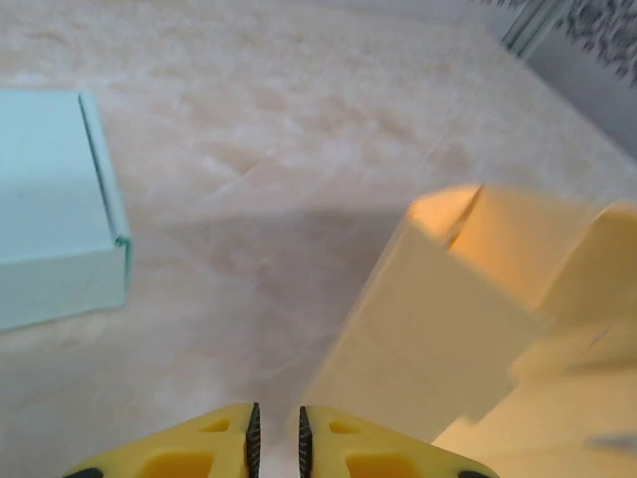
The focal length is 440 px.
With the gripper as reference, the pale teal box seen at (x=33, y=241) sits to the left.
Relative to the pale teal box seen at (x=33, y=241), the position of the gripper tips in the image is lower.
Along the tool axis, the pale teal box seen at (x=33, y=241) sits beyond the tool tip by 78 mm.
